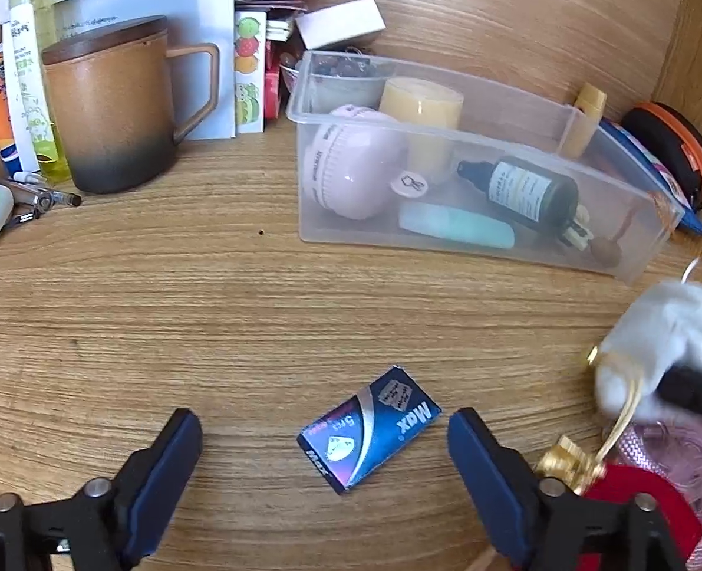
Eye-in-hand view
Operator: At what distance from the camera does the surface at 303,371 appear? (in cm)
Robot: about 14.1 cm
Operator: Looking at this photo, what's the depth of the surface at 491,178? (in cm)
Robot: about 16.3 cm
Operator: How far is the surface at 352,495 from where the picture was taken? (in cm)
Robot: about 11.0 cm
